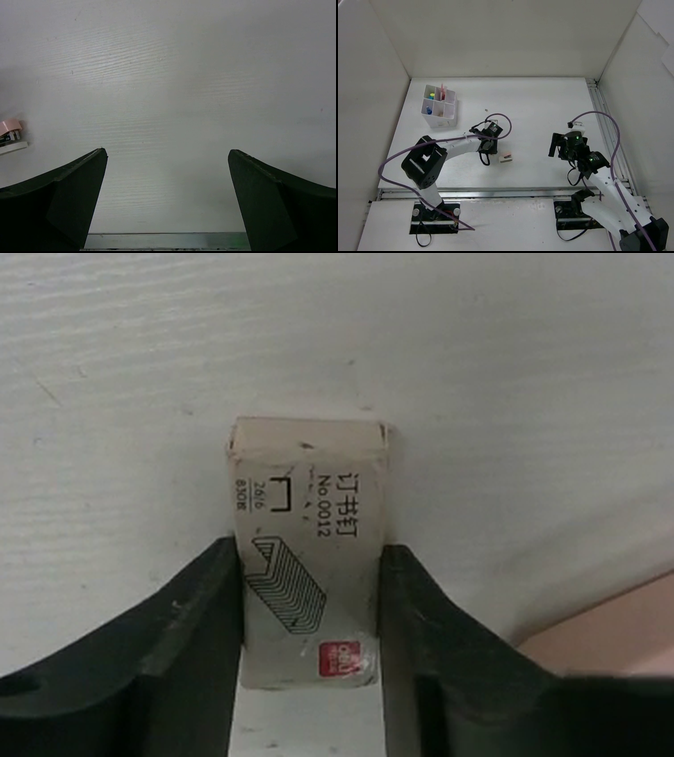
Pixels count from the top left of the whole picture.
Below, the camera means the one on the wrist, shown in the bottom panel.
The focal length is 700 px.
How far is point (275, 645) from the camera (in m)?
0.140
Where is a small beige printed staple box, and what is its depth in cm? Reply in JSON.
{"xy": [306, 483], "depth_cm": 12.7}
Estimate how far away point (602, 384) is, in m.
0.138
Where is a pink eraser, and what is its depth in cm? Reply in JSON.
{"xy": [673, 625], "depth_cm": 14.0}
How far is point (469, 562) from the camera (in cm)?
15.3
